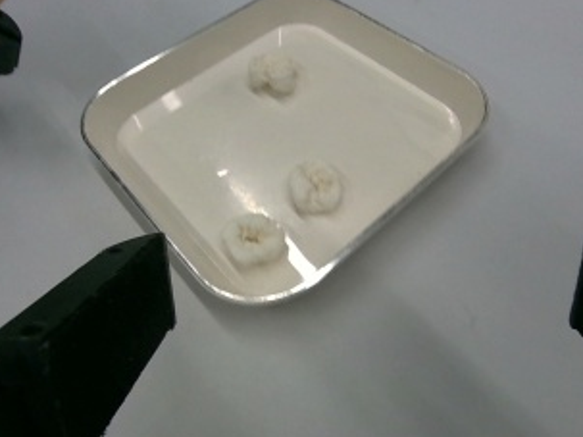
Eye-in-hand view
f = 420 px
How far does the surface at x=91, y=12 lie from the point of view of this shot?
Approx. 288mm

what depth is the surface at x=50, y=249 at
Approx. 190mm

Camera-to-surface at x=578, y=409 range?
Approx. 128mm

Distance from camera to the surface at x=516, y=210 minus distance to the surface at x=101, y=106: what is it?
Approx. -44mm

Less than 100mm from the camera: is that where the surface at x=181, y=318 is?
No

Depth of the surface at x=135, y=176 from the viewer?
Approx. 204mm

